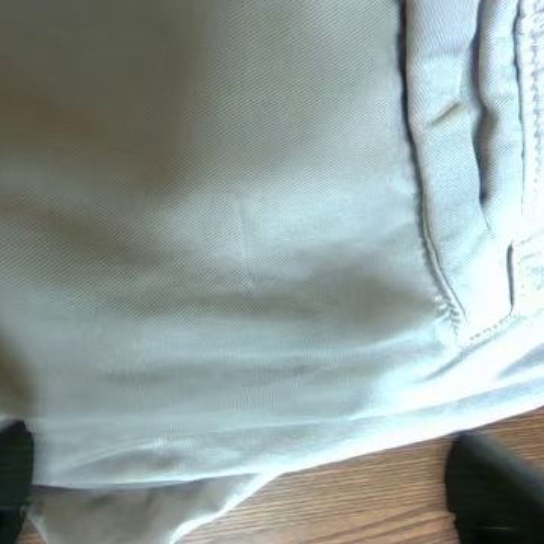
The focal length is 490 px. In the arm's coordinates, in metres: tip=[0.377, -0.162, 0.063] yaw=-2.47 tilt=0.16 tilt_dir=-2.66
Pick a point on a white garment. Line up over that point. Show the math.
White garment: pixel (173, 228)
Spot straight below the gripper: (207, 280)
Offset right in the picture: about -0.010 m
Offset up in the picture: about 0.018 m
Picture right, in the arm's axes = (cos(yaw), sin(yaw)) = (cos(-2.47), sin(-2.47)) = (-0.783, -0.622)
Picture up, in the arm's axes = (-sin(yaw), cos(yaw)) = (0.622, -0.783)
Move = offset right * picture right + offset up * picture up = -0.010 * (-0.783, -0.622) + 0.018 * (0.622, -0.783) = (0.019, -0.008) m
Target = tip + move = (0.377, -0.162) + (0.019, -0.008) = (0.396, -0.170) m
Distance to move = sqrt(0.019^2 + (-0.008)^2) = 0.021 m
Lined up before moving (within 0.02 m)? 0.021 >= 0.02, so no
